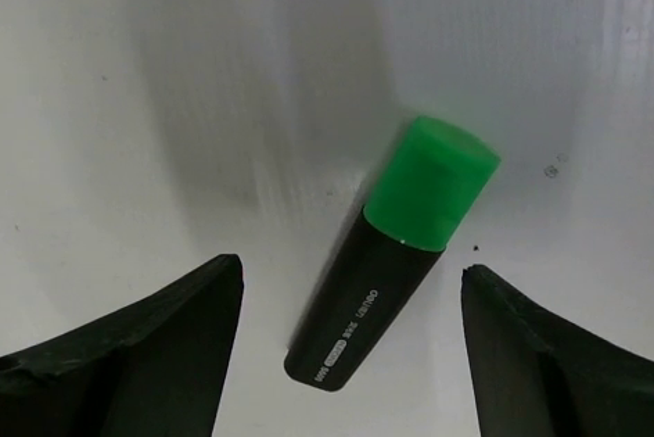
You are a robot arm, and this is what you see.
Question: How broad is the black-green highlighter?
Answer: 0.026m

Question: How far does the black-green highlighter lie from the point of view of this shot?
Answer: 0.143m

